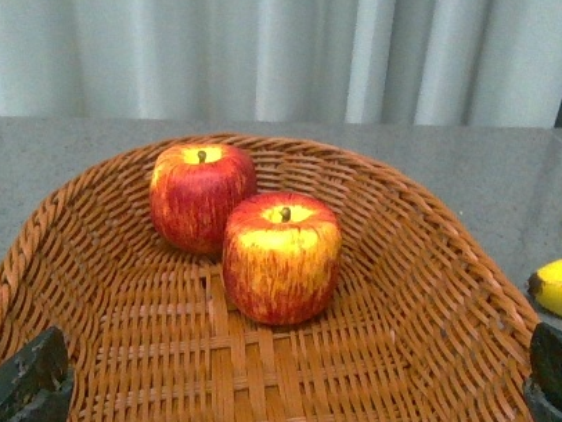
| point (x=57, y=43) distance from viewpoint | 600mm. |
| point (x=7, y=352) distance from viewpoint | 223mm. |
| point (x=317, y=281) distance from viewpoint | 293mm. |
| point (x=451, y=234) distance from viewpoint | 303mm. |
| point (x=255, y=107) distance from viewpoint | 649mm. |
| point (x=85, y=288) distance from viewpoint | 307mm. |
